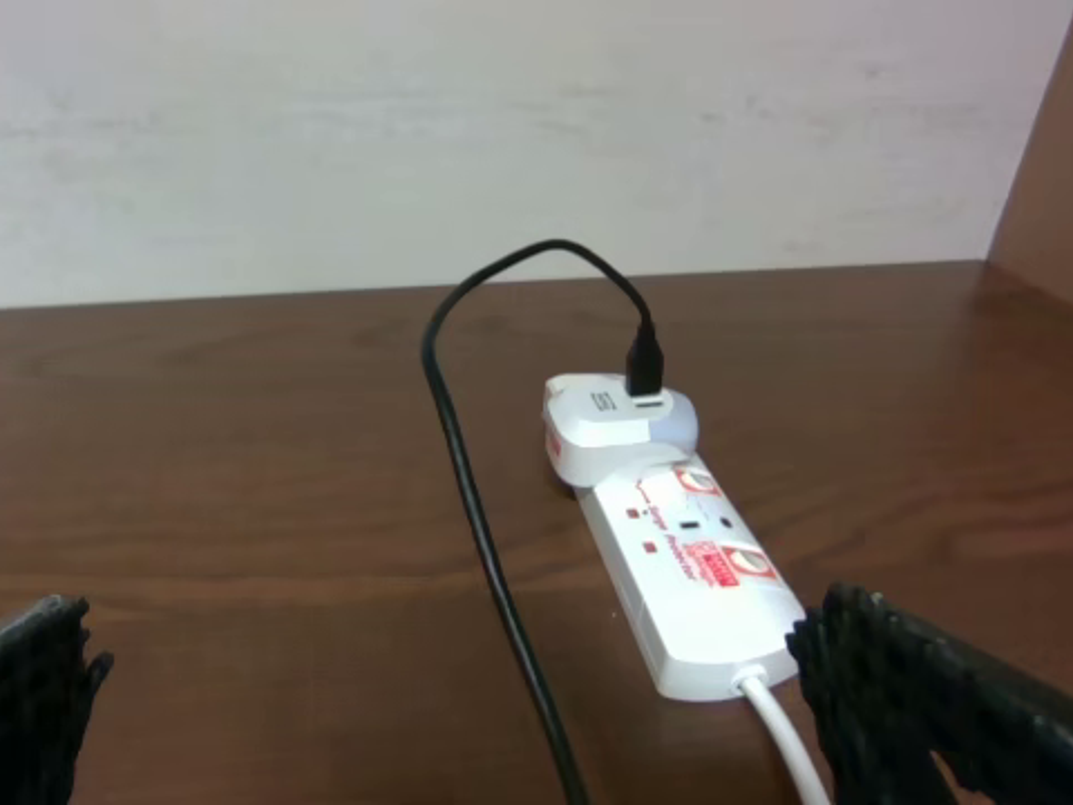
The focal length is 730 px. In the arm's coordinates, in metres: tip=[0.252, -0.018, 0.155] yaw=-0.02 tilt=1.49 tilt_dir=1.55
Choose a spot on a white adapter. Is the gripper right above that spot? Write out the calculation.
White adapter: pixel (711, 604)
Spot straight below the gripper: below the image
Gap right in the image: about 0.104 m
Gap up in the image: about 0.140 m
Image right, in the arm's axes = (cos(yaw), sin(yaw)) = (cos(-0.02), sin(-0.02)) = (1.000, -0.020)
Image up, in the arm's axes = (-sin(yaw), cos(yaw)) = (0.020, 1.000)
Move = gap right * image right + gap up * image up = 0.104 * (1.000, -0.020) + 0.140 * (0.020, 1.000) = (0.107, 0.138) m
Goal = tip + move = (0.252, -0.018) + (0.107, 0.138) = (0.359, 0.120) m
Length of the move = sqrt(0.107^2 + 0.138^2) = 0.175 m
Lined up (within 0.02 m)? 0.175 >= 0.02, so no
